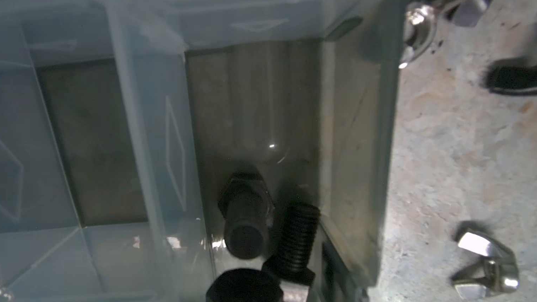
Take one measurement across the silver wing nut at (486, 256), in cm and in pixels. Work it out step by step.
Real size ≈ 3.2 cm
Edge pixels: (486, 234), (486, 297)
Size in the image = 297 − 234 = 63 px
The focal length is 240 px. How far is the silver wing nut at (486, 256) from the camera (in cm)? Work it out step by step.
Distance = focal length × real size ÷ size in the image = 240 × 3.2 ÷ 63 = 12.2 cm
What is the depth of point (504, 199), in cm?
11.9
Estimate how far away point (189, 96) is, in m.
0.10
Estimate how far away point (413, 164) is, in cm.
11.5
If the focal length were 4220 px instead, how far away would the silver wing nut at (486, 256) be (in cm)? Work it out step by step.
Distance = focal length × real size ÷ size in the image = 4220 × 3.2 ÷ 63 = 214.3 cm
